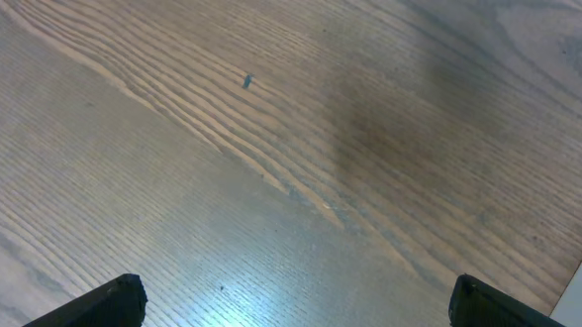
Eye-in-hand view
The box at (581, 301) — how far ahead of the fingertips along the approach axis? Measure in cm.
11.8 centimeters
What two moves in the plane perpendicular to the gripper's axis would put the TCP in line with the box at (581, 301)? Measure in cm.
23.6 centimeters to the right, then 13.1 centimeters down
